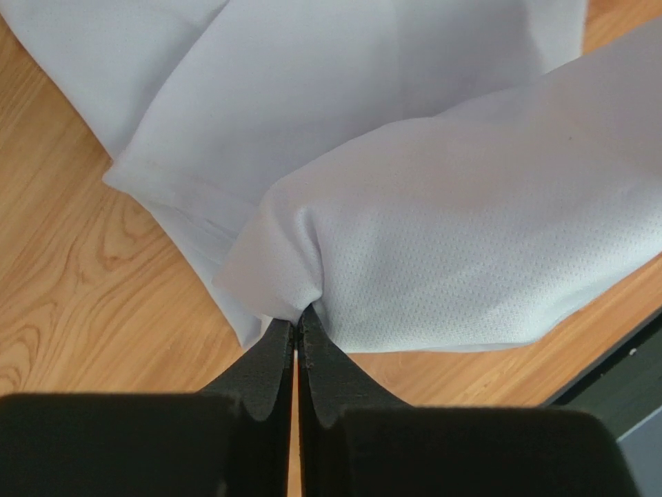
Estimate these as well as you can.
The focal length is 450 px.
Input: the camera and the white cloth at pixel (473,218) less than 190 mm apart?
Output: Yes
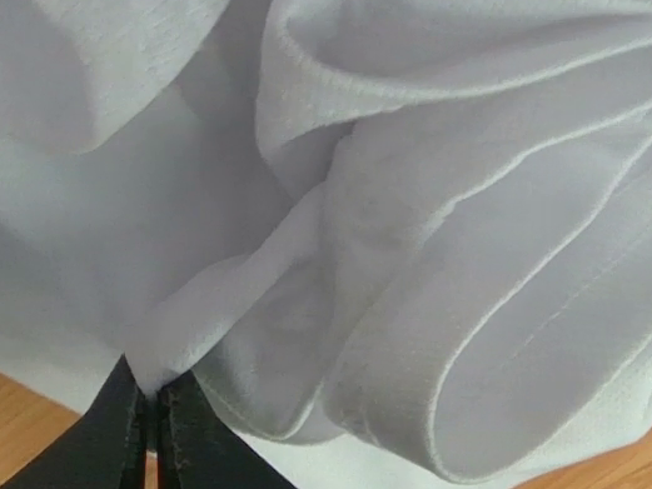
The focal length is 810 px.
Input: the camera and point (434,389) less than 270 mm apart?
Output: Yes
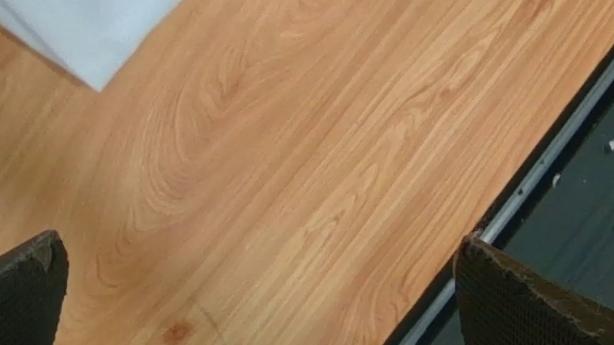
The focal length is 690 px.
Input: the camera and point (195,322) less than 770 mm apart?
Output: Yes
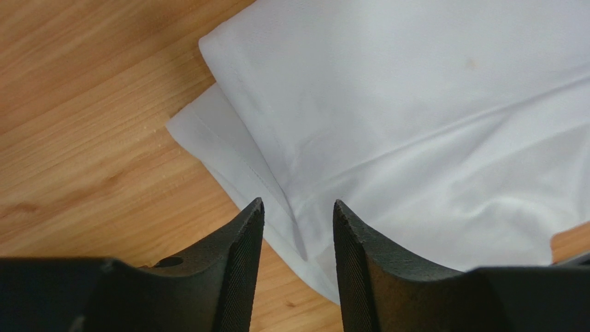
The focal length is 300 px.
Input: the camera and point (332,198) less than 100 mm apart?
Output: No
